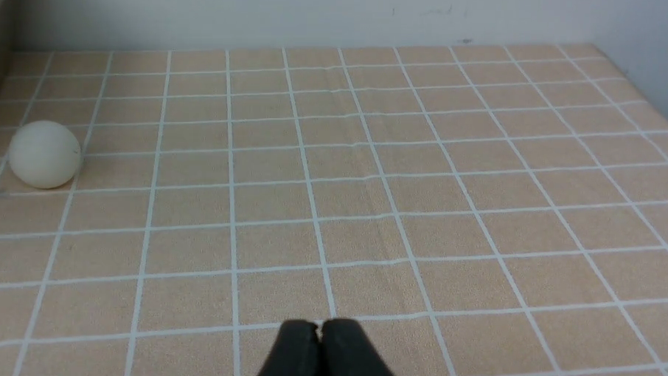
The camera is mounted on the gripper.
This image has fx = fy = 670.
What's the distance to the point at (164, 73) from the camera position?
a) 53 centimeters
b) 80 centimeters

a) 53 centimeters

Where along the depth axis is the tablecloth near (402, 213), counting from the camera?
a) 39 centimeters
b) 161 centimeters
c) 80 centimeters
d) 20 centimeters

a) 39 centimeters

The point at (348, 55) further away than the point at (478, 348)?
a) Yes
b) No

a) Yes

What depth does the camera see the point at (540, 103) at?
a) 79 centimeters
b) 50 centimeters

b) 50 centimeters

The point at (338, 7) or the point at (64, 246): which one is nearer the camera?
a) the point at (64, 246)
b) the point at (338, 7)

a) the point at (64, 246)

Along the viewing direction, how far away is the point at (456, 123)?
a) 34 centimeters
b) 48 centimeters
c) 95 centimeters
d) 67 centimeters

b) 48 centimeters

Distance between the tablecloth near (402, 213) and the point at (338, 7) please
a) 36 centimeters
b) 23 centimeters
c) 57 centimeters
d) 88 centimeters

b) 23 centimeters

